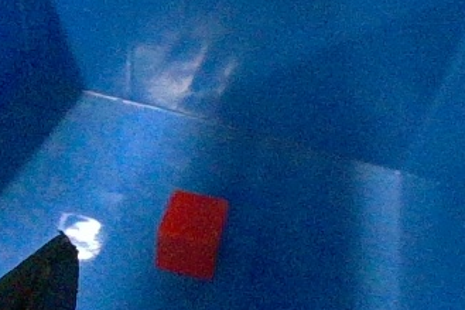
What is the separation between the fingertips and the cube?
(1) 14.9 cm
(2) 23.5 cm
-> (2)
